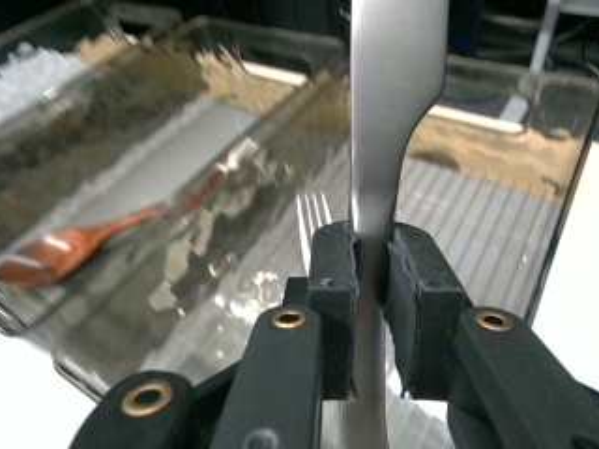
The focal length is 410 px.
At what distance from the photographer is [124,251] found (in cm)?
19.5

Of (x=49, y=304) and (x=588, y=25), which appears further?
(x=588, y=25)

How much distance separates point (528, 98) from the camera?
237 millimetres

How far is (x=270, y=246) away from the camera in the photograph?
0.890 feet

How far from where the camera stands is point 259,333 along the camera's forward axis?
66 millimetres

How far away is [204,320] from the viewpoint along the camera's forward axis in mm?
242

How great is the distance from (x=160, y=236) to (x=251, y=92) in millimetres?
221

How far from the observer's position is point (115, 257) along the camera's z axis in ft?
0.632

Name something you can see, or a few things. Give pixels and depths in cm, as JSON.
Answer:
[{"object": "silver metal utensil", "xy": [395, 85], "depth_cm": 8.5}]

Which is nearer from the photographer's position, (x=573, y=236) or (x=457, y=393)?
(x=457, y=393)

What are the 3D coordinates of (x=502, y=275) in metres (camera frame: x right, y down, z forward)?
(0.119, 0.030, 0.230)

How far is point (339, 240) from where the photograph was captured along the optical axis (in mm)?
93

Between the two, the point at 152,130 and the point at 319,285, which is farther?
the point at 152,130

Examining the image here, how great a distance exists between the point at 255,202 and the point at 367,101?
169 mm

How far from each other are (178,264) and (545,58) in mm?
1532

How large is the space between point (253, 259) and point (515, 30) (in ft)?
5.839

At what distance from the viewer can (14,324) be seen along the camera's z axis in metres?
0.181

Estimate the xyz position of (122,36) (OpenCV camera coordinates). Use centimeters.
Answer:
(-19.4, -20.8, 46.0)
